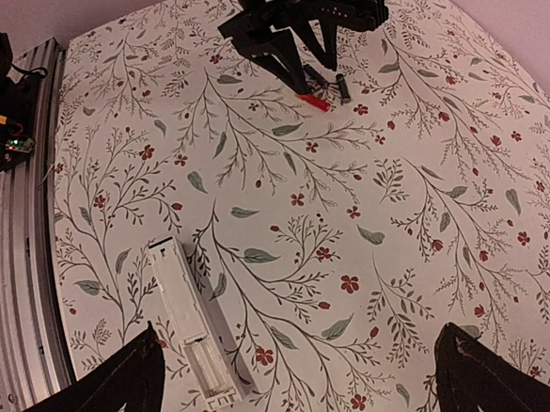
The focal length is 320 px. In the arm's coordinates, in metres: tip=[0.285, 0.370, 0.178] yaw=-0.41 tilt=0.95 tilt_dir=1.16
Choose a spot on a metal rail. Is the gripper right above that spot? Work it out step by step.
Metal rail: pixel (21, 233)
Going straight down, the gripper lands at: (298, 347)
Offset right in the image ≈ -0.330 m
Offset up in the image ≈ 0.091 m
Image right, in the arm's axes = (cos(yaw), sin(yaw)) = (cos(-0.41), sin(-0.41)) = (0.917, -0.399)
Image up, in the arm's axes = (-sin(yaw), cos(yaw)) = (0.399, 0.917)
Move = offset right × image right + offset up × image up = -0.330 × (0.917, -0.399) + 0.091 × (0.399, 0.917) = (-0.266, 0.215) m
Target = tip + move = (0.285, 0.370) + (-0.266, 0.215) = (0.019, 0.585) m
Distance to move = √((-0.266)² + 0.215²) = 0.342 m
Lined up (within 0.02 m)? 0.342 ≥ 0.02, so no
